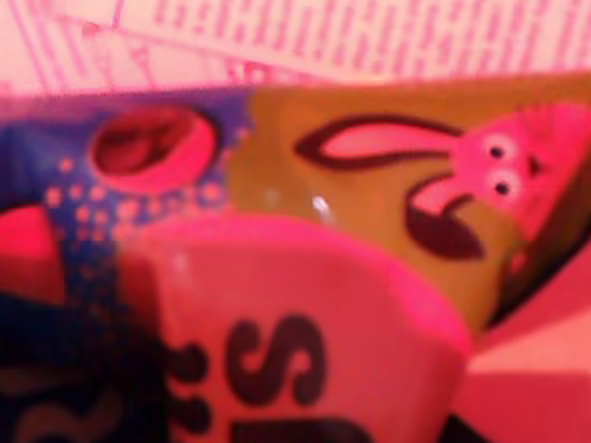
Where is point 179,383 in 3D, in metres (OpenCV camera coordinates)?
(-0.012, 0.017, 0.092)

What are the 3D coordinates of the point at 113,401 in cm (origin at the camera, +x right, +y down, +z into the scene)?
(-2.1, 2.1, 10.6)

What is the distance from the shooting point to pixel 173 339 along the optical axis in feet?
0.300

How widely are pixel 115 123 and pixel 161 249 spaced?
0.054 ft

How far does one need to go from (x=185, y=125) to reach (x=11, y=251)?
0.076 feet

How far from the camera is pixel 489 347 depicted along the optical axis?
13.6 cm

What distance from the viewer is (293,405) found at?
0.294 feet

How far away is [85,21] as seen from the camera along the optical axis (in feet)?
0.415

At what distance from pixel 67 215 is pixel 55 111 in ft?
0.047

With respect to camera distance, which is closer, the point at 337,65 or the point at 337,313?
the point at 337,313

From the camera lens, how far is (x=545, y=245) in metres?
0.102

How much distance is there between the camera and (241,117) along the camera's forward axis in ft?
0.322

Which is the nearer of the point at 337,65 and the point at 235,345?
the point at 235,345

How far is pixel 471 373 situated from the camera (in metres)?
0.136

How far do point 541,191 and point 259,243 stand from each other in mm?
31

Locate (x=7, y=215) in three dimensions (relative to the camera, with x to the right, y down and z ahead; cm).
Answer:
(-3.1, -0.1, 9.7)

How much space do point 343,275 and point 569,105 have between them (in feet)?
0.107

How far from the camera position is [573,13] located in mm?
128

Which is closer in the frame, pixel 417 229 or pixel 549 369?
pixel 417 229

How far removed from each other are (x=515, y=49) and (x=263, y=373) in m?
0.065

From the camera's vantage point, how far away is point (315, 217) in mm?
92
